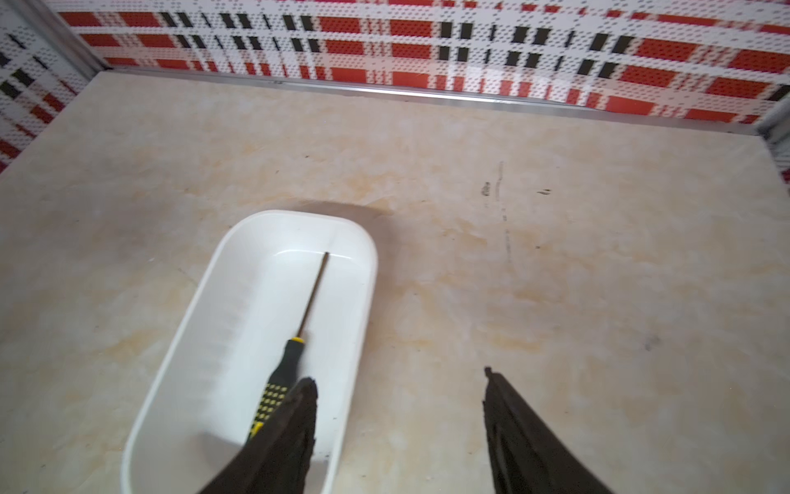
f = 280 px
<question>How far must the arm move sideways so the gripper is aligned with the screwdriver?</question>
<answer>11.5 centimetres left</answer>
<question>Let me know the depth of the screwdriver.</question>
<answer>27.8 centimetres</answer>
